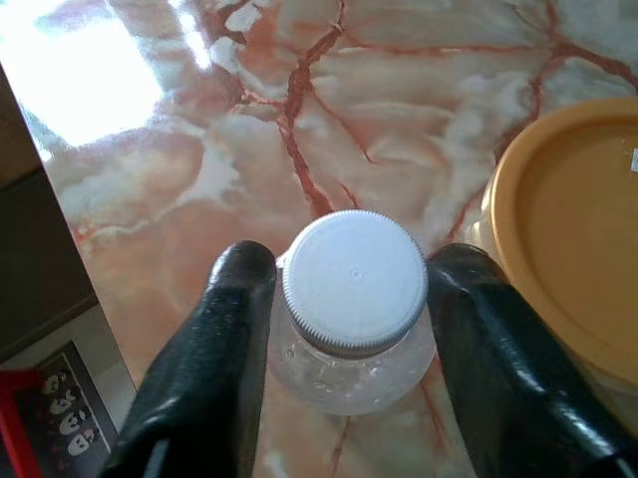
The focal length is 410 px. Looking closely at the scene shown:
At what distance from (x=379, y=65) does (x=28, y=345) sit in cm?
105.5

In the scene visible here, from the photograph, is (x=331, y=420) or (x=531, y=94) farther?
(x=531, y=94)

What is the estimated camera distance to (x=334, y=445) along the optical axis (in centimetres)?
17.6

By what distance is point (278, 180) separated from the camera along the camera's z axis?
23.4cm

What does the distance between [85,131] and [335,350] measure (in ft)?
0.81

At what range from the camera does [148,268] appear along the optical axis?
21.7 centimetres

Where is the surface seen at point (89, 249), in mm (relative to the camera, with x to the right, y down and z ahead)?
(-128, 6, 224)

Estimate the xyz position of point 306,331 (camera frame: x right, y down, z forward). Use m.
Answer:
(-0.003, 0.020, 0.089)

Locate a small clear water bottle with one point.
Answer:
(355,278)

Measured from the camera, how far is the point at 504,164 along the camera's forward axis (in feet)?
0.54

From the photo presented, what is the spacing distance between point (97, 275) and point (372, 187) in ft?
0.51

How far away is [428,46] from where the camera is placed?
27.2cm

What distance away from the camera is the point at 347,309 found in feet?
0.29

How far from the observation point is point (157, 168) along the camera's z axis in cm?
24.3

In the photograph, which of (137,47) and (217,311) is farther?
(137,47)

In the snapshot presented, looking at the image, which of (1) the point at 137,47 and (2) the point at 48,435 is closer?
(1) the point at 137,47

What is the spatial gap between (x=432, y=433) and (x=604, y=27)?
281 millimetres

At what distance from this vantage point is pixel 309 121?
25.0 centimetres
